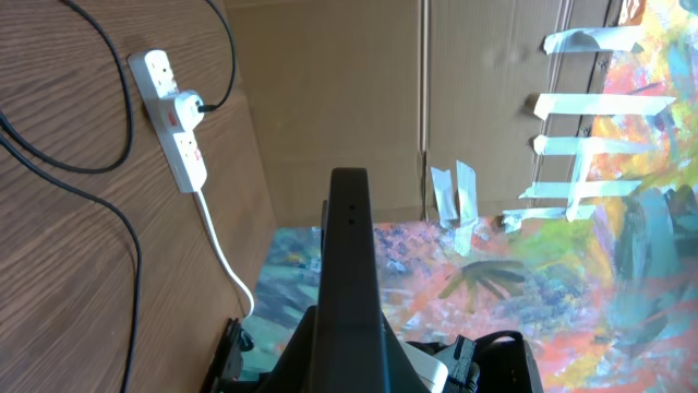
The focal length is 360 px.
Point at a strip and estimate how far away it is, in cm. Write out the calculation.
Position in the image: (594, 38)
Endpoints: (544, 42), (639, 38)
Apparent span = √((639 - 544)² + (42 - 38)²) = 95 px
Actual span ≈ 20.6 cm
Distance from the camera = focal length · actual span / apparent span = 360 · 20.6 / 95 = 78.1 cm
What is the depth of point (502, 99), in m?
0.878
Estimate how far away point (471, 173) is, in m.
0.980
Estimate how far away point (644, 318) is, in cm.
125.2
